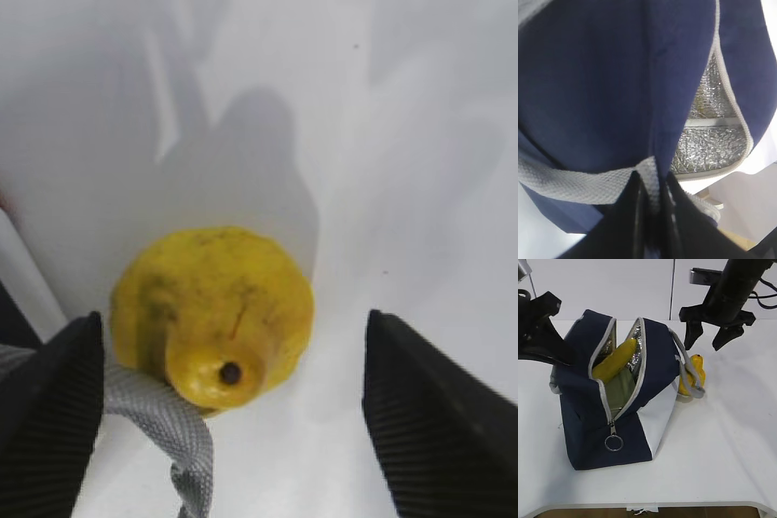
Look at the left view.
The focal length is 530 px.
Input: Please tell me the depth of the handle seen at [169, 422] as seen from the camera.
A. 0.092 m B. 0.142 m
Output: B
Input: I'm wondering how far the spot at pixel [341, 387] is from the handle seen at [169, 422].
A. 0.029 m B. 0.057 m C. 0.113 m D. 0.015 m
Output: C
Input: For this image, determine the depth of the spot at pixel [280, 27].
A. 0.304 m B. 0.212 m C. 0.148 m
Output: B
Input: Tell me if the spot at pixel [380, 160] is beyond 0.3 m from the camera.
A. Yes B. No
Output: B
